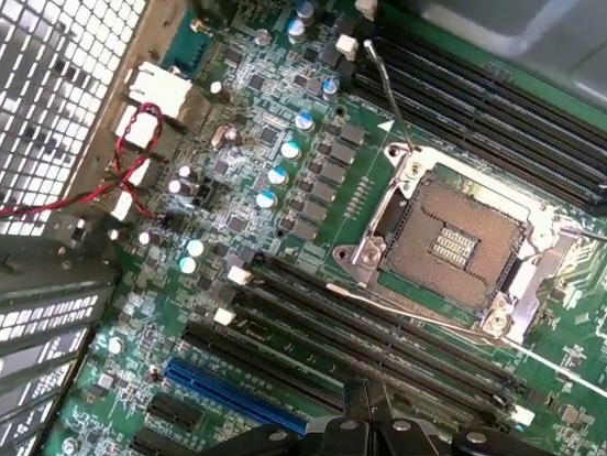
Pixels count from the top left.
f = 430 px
1. From this photo, how wide is the empty CPU socket seen at (454, 237)? Tell me briefly.
The physical width of the empty CPU socket seen at (454, 237) comes out to 5.6 centimeters.
2. What's the camera's distance to the empty CPU socket seen at (454, 237)? Tell me briefly.
From the lens, the empty CPU socket seen at (454, 237) is about 21.3 centimeters away.
